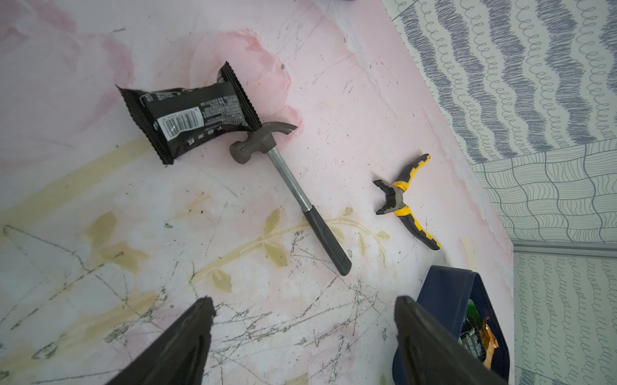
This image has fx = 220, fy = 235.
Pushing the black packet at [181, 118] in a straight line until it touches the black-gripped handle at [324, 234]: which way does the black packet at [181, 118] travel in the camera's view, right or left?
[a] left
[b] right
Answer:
b
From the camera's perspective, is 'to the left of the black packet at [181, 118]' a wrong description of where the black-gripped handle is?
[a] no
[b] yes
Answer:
b
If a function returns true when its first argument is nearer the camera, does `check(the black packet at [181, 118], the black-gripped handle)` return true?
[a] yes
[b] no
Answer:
a
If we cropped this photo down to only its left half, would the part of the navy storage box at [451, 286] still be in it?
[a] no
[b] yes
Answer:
a
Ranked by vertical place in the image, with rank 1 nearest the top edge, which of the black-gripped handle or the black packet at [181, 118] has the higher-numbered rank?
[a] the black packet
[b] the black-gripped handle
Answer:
b
